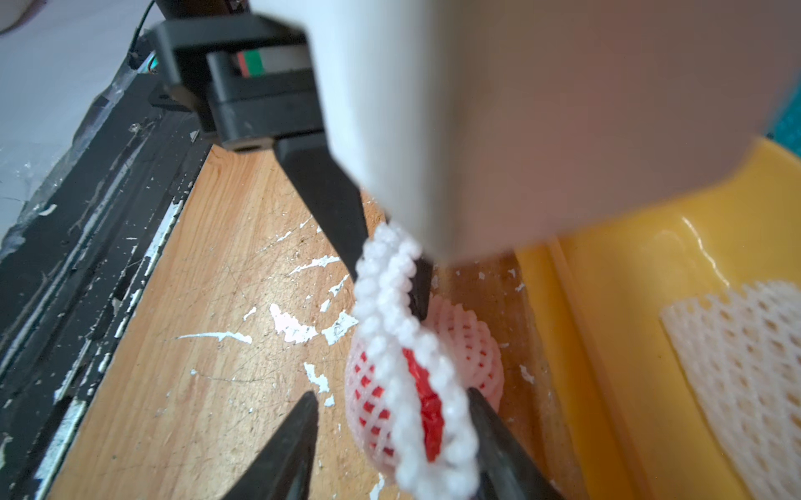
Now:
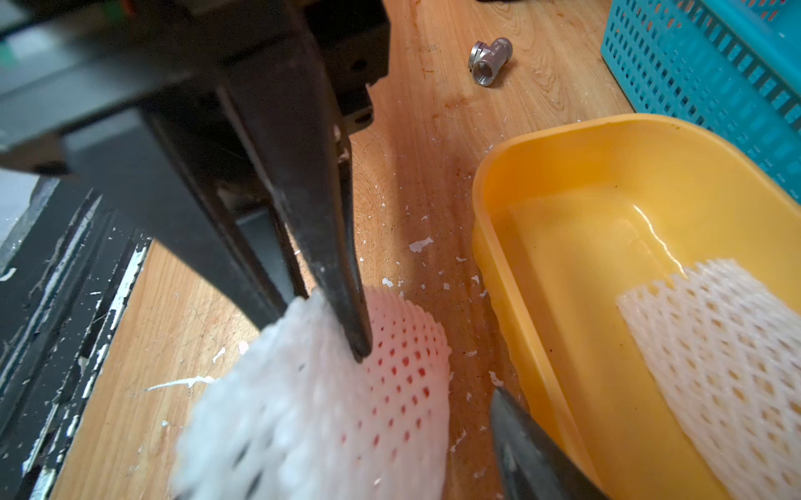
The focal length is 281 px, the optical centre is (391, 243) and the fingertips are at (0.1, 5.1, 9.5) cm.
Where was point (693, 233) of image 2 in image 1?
[748, 253]
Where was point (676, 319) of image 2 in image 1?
[730, 335]
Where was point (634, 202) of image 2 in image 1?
[685, 217]
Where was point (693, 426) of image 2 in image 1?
[735, 443]
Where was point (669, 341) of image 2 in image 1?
[719, 356]
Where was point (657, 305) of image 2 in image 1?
[709, 319]
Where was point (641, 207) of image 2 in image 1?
[691, 221]
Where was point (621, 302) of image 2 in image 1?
[667, 313]
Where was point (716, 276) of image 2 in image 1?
[777, 297]
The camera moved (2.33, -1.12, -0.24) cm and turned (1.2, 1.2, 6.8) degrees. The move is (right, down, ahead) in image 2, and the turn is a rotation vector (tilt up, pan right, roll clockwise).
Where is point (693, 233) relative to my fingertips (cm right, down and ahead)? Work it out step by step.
Same point in image 1: (748, 253)
Lens distortion: small
Without the rotation = (748, 253) rotated by (-1.2, -1.2, -6.8) degrees = (732, 218)
Parallax in x = 732 - 693 = 39 px
Pixels from centre = 732 - 391 = 341 px
Depth = (focal length × move right - pixels from centre × move ahead) / parallax = (281 × 2.33 - 341 × (-0.24)) / 39 = (654.73 - (-81.84)) / 39 = 736.57 / 39 = 18.9 cm
Right of the camera = (x - centre x) × depth / focal length = (693 - 391) × 18.9 / 281 = 20.3 cm
Down from the camera = (y - centre y) × depth / focal length = (233 - 243) × 18.9 / 281 = -0.7 cm
From the fingertips = (right, down, depth) - fingertips = (20.3, -0.7, 18.9) - (0.1, 5.1, 9.5) = (20.2, -5.8, 9.4) cm
Would closing now pinch that exact spot? no
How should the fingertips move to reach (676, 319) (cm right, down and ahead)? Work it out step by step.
Same point in image 1: (730, 335)
Lens distortion: small
Without the rotation = (730, 335) rotated by (-1.2, -1.2, -6.8) degrees = (726, 299)
Parallax in x = 726 - 676 = 50 px
Pixels from centre = 726 - 391 = 335 px
Depth = (focal length × move right - pixels from centre × move ahead) / parallax = (281 × 2.33 - 335 × (-0.24)) / 50 = (654.73 - (-80.4)) / 50 = 735.13 / 50 = 14.7 cm
Right of the camera ≈ 15.0 cm
Down from the camera ≈ 3.7 cm
From the fingertips = (right, down, depth) - fingertips = (15.0, 3.7, 14.7) - (0.1, 5.1, 9.5) = (14.9, -1.4, 5.2) cm
Would closing now pinch that exact spot? no
